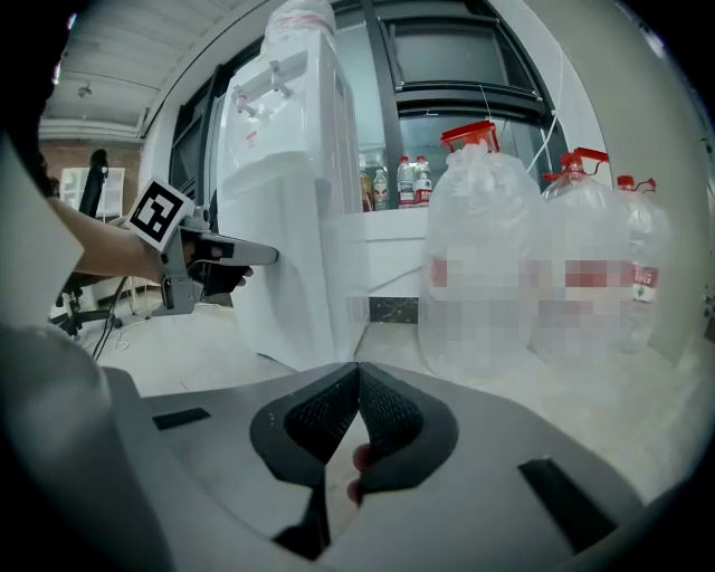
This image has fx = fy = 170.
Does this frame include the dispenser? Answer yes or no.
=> Yes.
